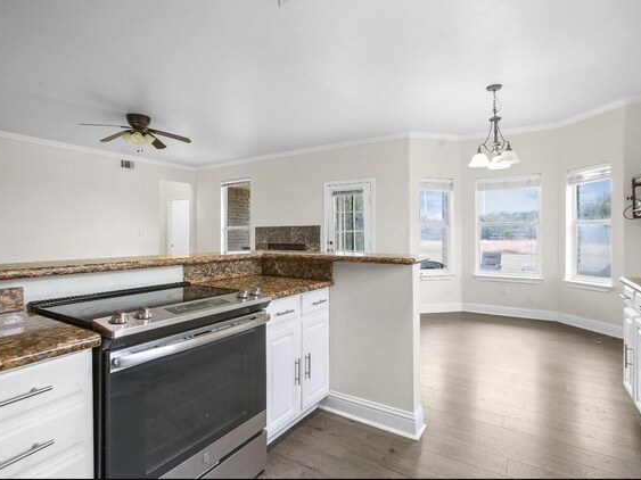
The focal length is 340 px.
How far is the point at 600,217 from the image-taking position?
3.93 m

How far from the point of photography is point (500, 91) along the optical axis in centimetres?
334

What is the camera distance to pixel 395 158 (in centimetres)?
481

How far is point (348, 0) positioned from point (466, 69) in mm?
1381

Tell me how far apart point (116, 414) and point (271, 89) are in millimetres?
3161

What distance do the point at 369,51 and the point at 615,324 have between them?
3.95m

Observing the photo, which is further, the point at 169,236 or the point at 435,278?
the point at 169,236

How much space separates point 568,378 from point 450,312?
2297 mm

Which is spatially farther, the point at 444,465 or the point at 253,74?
the point at 253,74

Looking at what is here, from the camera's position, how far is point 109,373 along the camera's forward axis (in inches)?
36.1

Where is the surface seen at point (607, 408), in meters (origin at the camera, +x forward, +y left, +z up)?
(2.14, -1.87, -1.10)

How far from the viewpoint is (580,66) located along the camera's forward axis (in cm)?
286

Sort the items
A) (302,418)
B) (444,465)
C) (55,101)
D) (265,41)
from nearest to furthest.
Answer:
(444,465), (302,418), (265,41), (55,101)

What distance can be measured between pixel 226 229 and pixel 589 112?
237 inches

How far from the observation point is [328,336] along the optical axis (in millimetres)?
2220

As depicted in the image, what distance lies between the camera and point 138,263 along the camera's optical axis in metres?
1.70

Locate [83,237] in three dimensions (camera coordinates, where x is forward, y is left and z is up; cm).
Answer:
(544, 374, 4)

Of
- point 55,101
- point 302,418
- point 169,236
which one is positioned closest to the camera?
point 302,418

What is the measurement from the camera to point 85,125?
4341 mm

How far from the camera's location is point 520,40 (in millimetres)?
2441

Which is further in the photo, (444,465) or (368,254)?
(368,254)

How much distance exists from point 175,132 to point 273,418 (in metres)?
4.28

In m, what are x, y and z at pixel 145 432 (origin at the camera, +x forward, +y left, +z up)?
(0.71, 0.36, -0.40)
